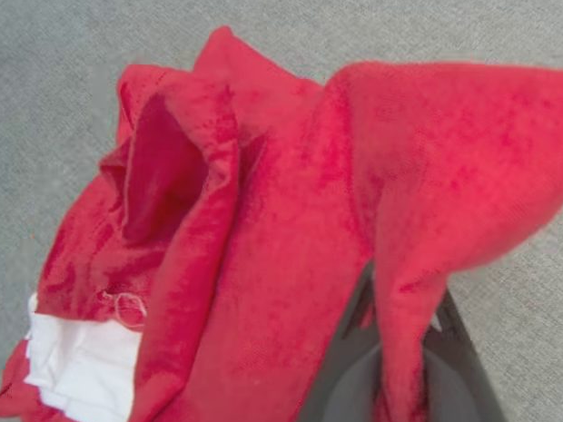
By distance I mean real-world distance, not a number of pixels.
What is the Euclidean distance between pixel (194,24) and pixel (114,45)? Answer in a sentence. It comes to 4.9cm.
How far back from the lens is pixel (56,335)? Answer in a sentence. The depth is 19.1cm.
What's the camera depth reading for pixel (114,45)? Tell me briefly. Looks like 29.2cm.
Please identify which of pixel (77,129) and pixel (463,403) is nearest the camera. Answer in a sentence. Pixel (463,403) is closest.
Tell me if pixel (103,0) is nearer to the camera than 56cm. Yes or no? Yes.
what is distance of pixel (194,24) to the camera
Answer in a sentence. The depth is 28.3cm.
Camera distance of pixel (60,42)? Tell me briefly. About 30.6cm from the camera.
